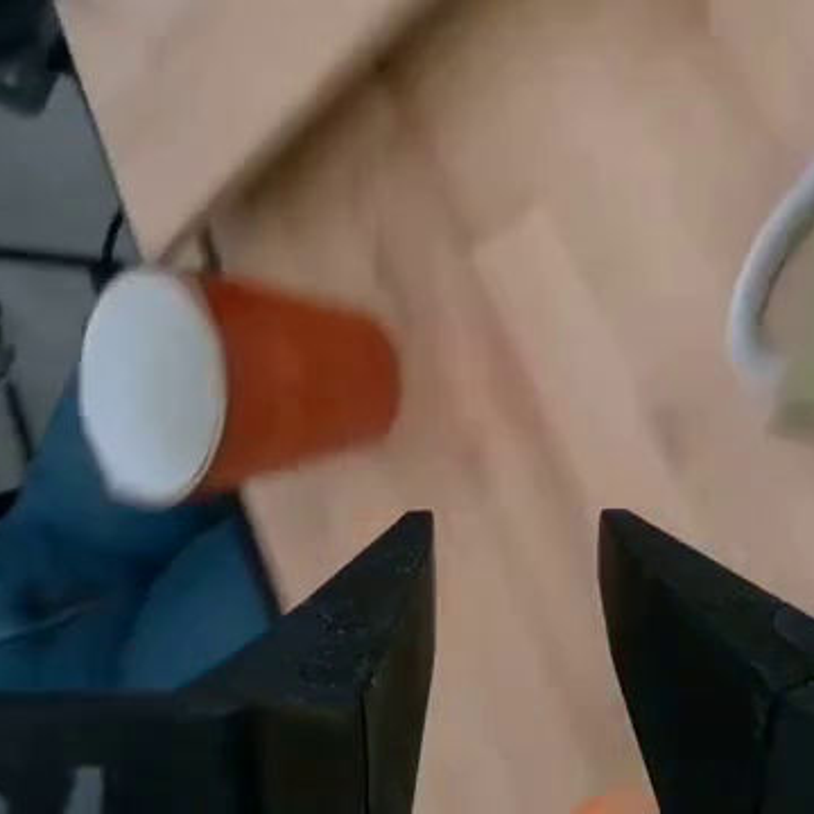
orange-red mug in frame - True.
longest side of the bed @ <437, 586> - No bed in view.
